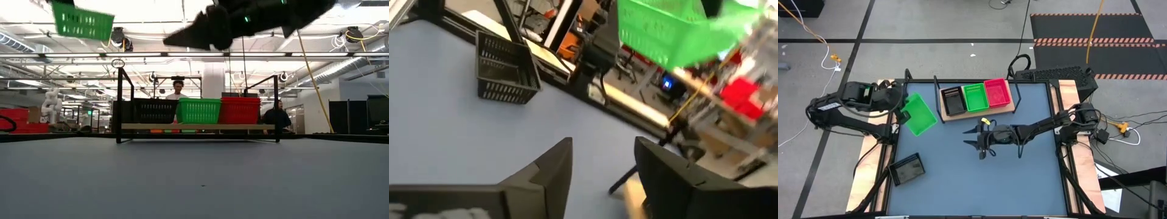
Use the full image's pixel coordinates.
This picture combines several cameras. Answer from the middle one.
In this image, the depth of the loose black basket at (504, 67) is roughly 429 mm.
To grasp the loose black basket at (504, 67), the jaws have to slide left.
